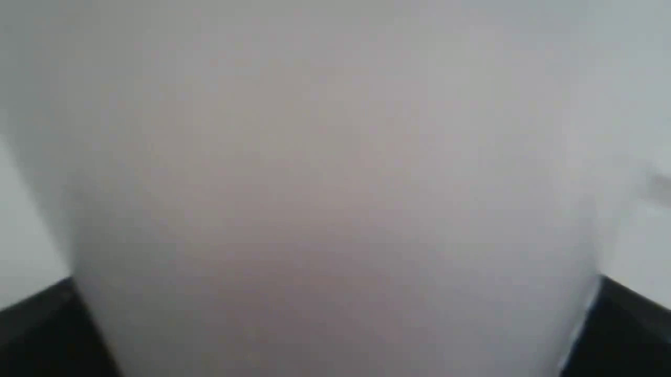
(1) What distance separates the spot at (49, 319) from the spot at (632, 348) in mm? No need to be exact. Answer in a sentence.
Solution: Taking depth into account, the spot at (49, 319) and the spot at (632, 348) are 102mm apart.
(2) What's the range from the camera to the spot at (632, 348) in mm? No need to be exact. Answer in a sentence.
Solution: In this image, the depth of the spot at (632, 348) is roughly 83mm.
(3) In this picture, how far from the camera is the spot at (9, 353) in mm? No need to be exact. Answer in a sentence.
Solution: The z-distance from the camera to the spot at (9, 353) is 72mm.
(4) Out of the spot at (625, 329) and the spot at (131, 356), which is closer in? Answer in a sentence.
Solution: Of the spot at (625, 329) and the spot at (131, 356), the shallower in depth is the spot at (625, 329).
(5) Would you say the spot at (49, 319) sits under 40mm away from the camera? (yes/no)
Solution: No
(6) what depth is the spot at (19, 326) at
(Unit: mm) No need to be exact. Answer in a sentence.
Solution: Along the camera's viewing axis, the spot at (19, 326) is 76mm out.
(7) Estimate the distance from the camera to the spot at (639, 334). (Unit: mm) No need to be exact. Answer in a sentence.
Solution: Relative to the camera, the spot at (639, 334) sits at a depth of 81mm.
